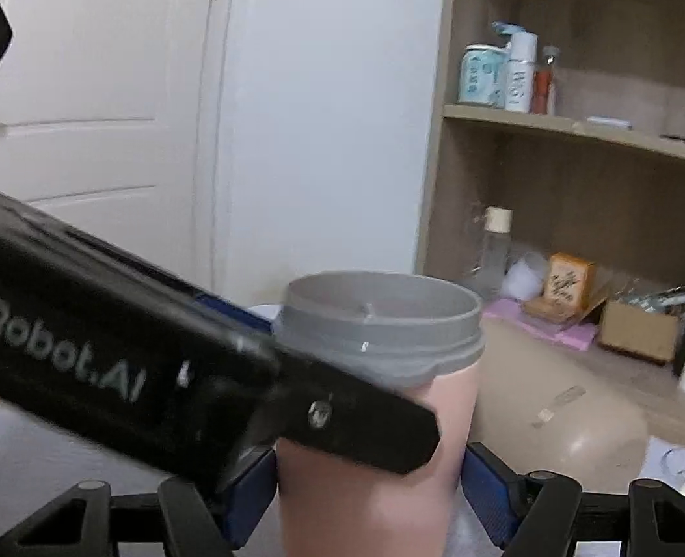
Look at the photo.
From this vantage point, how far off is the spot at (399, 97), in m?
1.069 metres
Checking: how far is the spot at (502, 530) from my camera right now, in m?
0.091 metres
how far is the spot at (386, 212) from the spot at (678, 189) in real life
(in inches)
25.9 inches
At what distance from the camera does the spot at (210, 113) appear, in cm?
135.8 centimetres
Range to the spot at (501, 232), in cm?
75.8 centimetres
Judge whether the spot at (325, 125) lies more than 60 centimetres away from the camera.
Yes
